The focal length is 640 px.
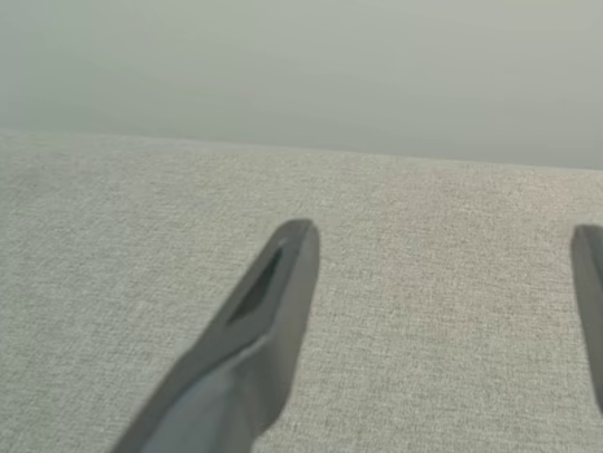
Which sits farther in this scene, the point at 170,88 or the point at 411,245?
the point at 170,88

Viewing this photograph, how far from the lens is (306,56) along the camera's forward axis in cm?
68.2

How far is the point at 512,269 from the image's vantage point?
1.111 ft

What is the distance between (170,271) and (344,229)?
3.93 inches

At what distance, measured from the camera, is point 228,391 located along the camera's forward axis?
80 millimetres

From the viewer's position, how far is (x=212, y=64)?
0.729 metres

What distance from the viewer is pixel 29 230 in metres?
0.410

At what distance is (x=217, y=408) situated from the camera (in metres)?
0.078

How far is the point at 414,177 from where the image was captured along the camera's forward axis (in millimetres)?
440

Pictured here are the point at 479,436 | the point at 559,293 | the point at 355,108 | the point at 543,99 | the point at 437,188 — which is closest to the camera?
the point at 479,436

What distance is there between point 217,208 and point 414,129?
339 mm

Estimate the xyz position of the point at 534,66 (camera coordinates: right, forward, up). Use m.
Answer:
(0.233, 0.600, 0.160)

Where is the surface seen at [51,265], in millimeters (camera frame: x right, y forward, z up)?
(-134, 378, -21)

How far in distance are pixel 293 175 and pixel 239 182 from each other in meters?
0.037

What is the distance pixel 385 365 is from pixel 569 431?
84 mm

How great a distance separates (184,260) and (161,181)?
103 mm

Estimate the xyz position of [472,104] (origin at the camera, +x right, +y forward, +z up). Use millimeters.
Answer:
(180, 647, 128)

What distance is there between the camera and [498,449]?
250mm

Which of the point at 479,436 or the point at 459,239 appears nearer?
the point at 479,436

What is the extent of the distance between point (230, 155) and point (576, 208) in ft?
0.825

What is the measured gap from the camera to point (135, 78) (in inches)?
30.60

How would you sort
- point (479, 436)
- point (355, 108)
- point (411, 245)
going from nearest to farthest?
point (479, 436), point (411, 245), point (355, 108)
